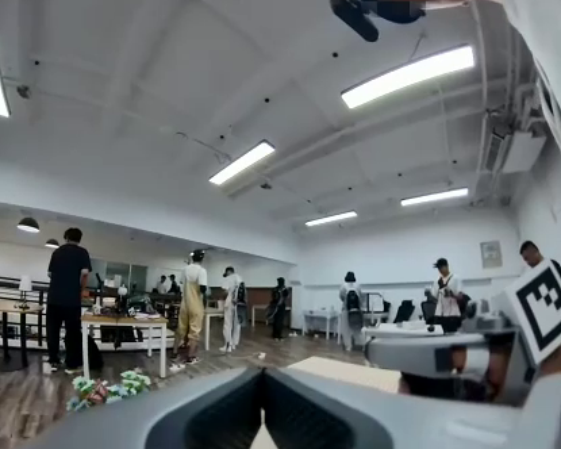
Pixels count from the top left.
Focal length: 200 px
real distance the spot at pixel <335, 185> to the spot at pixel <212, 284> = 4.4 metres.
farther of the spot at pixel <302, 116> and the spot at pixel <325, 311> = The spot at pixel <325, 311>.
distance from camera to the spot at pixel <214, 244> = 4.1 metres.
z offset the spot at pixel <212, 284> from the spot at pixel <223, 241> = 1.4 metres.
camera-to-spot at pixel <335, 185> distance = 4.3 metres.
range to the spot at pixel <275, 176> = 3.9 metres.
